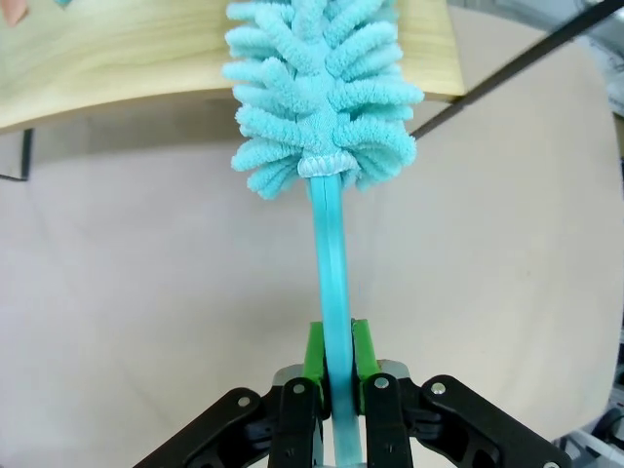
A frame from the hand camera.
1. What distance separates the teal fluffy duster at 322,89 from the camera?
0.105 metres
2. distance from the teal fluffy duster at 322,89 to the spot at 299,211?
0.231 metres
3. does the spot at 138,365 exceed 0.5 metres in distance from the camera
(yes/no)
no
